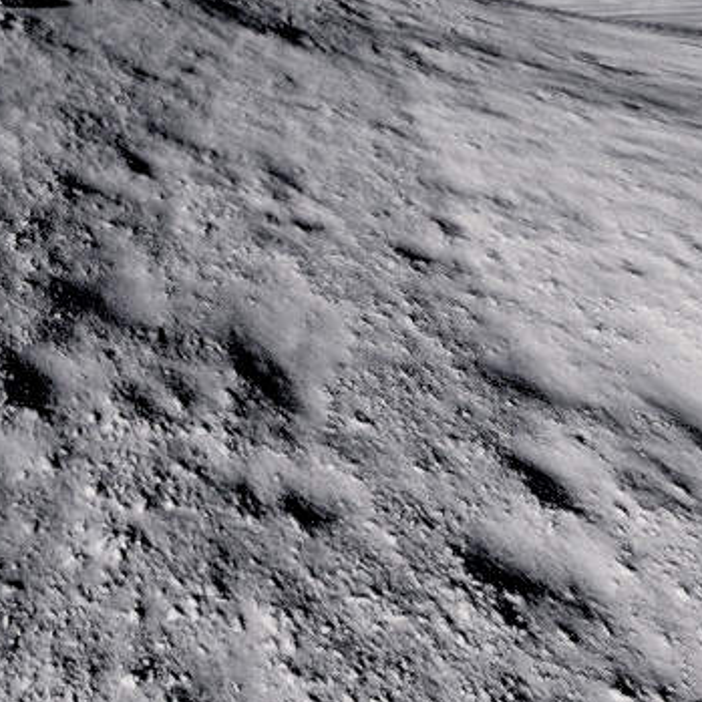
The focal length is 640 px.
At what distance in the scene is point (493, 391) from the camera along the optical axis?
20.8 feet

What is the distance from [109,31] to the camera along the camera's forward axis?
11166 millimetres

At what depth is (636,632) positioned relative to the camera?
4784mm

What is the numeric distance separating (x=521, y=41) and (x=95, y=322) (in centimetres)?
1852

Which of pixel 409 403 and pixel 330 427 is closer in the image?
pixel 330 427

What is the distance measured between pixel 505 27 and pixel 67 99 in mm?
17918

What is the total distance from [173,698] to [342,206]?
6275 mm

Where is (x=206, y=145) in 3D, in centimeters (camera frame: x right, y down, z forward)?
(-212, -301, 889)

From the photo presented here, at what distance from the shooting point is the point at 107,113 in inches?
340

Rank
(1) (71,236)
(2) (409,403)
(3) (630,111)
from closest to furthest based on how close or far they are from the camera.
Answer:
(2) (409,403) → (1) (71,236) → (3) (630,111)

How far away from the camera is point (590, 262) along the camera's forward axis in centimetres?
858

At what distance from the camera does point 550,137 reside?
1202cm

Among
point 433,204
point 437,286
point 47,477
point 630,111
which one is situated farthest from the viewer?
point 630,111

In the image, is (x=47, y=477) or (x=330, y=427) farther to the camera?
(x=330, y=427)

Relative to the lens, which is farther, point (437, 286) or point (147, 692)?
point (437, 286)

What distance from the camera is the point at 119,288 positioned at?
5.96 meters

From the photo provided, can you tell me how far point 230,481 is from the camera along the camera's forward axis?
15.4ft

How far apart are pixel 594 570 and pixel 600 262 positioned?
4633 mm

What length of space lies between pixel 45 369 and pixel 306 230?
150 inches

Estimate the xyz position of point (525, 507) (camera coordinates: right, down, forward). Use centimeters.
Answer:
(127, 115, 535)

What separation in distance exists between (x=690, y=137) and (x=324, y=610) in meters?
12.7

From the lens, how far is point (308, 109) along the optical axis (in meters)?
10.9

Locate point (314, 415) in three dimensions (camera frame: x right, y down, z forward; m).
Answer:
(-0.34, 0.50, 5.45)
